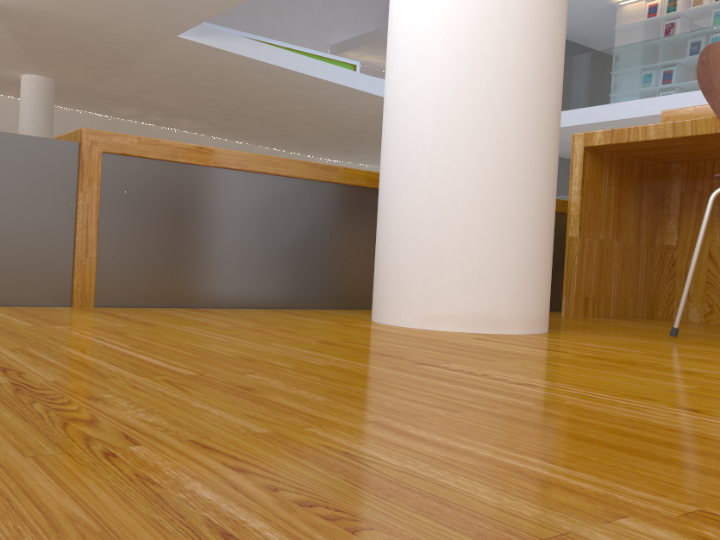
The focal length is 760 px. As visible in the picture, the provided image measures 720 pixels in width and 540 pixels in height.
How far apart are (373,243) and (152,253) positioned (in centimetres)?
68

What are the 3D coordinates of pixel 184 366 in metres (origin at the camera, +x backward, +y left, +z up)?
(-0.94, 0.22, -0.12)

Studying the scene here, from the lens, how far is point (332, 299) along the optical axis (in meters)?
2.20

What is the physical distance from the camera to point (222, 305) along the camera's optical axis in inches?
78.6

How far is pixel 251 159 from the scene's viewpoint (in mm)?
2020

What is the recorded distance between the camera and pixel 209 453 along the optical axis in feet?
1.76

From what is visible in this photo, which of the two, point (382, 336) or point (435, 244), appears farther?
point (435, 244)

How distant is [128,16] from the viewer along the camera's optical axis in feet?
26.2

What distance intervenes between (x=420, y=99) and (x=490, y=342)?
23.0 inches

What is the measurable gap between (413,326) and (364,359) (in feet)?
1.97

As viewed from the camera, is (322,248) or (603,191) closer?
(322,248)

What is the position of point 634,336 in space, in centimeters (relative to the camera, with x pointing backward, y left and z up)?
(-179, -65, -16)

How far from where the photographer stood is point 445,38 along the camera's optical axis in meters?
1.67

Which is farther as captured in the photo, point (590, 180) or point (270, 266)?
point (590, 180)

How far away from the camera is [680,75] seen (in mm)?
9099

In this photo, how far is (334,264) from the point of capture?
220 centimetres

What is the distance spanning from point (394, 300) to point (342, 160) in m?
13.6

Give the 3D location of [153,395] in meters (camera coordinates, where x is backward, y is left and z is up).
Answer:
(-0.74, 0.20, -0.12)

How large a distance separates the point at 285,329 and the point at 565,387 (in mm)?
701

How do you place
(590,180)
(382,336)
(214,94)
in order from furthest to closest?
1. (214,94)
2. (590,180)
3. (382,336)

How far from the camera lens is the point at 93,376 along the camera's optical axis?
32.8 inches

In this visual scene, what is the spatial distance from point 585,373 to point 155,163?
3.99 feet

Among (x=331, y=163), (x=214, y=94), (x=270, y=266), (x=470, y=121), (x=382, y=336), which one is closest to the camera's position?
(x=382, y=336)
